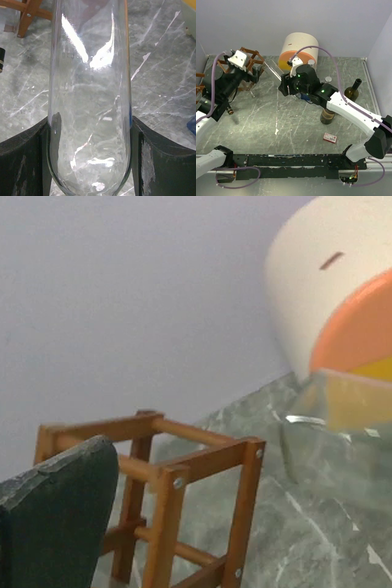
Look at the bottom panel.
Range to pixel [240, 236]?
A: 126.3 cm B: 58.6 cm
Answer: B
Range to the wine rack @ [163, 541]?
A: 36.3 cm B: 76.4 cm C: 17.3 cm
Answer: A
Range to pixel [210, 443]?
A: 12.9 cm B: 6.8 cm C: 46.4 cm D: 24.5 cm
Answer: C
Range to pixel [127, 565]?
A: 22.5 cm B: 52.9 cm C: 14.6 cm D: 34.5 cm
Answer: B
Range to pixel [68, 269]?
A: 55.6 cm B: 198.0 cm C: 129.6 cm D: 84.9 cm
Answer: A
Range to pixel [328, 282]?
A: 43.3 cm B: 72.1 cm
Answer: A
Distance of pixel [22, 253] from the lens?
A: 53.4 cm B: 34.9 cm
Answer: A
Pixel [180, 285] — depth?
A: 41.0 cm B: 88.1 cm C: 129.1 cm D: 60.1 cm
Answer: D
